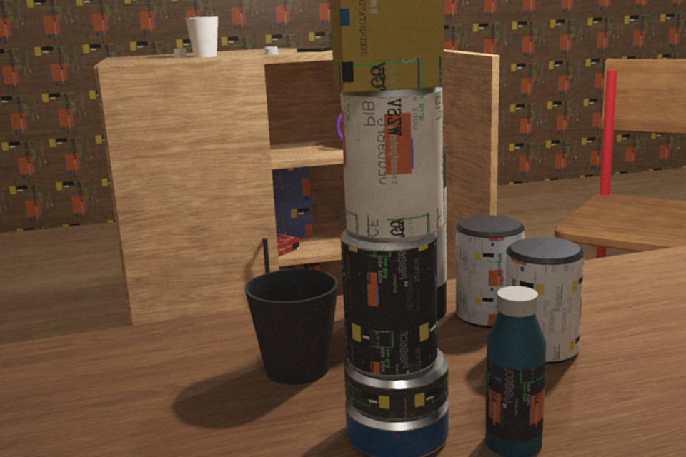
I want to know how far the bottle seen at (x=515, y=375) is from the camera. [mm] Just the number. 567
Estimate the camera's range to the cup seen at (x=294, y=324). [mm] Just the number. 687
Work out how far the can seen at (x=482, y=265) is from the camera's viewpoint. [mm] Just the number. 796
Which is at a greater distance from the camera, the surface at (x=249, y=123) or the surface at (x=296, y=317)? surface at (x=249, y=123)
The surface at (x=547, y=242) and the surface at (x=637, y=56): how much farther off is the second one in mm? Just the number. 3438
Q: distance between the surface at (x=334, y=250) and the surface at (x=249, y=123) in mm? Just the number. 369
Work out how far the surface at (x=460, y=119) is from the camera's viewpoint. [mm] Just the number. 1492
